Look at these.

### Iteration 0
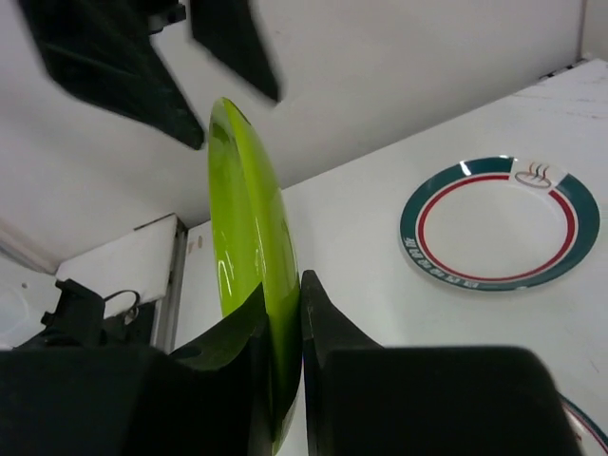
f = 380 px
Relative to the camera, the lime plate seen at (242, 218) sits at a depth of 0.20 m.
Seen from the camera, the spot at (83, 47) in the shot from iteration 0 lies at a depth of 0.16 m.
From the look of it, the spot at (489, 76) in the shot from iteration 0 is 0.59 m from the camera.

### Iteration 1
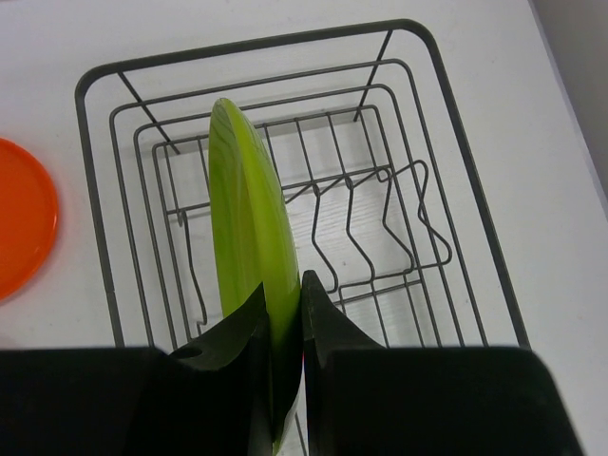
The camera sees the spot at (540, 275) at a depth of 0.37 m.
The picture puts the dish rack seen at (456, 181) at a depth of 0.37 m.
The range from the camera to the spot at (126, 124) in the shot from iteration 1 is 0.35 m.
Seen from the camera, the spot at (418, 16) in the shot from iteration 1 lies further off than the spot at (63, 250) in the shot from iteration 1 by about 0.07 m.
